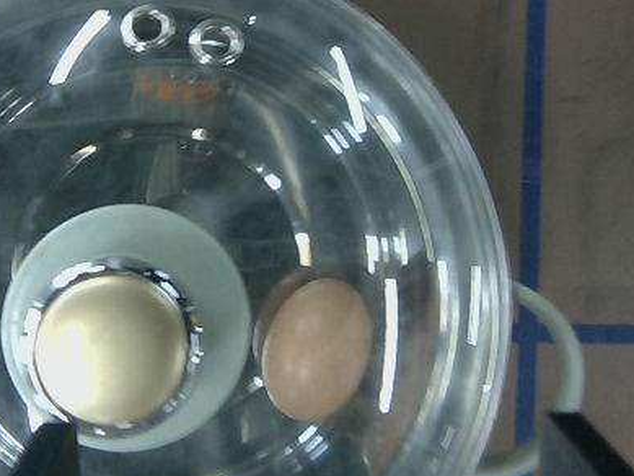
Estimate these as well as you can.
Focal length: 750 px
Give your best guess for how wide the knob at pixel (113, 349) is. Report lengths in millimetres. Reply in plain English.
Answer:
The knob at pixel (113, 349) measures 37 millimetres across.
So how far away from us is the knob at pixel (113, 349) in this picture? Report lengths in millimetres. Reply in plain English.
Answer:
From where the picture was taken, the knob at pixel (113, 349) is about 182 millimetres away.
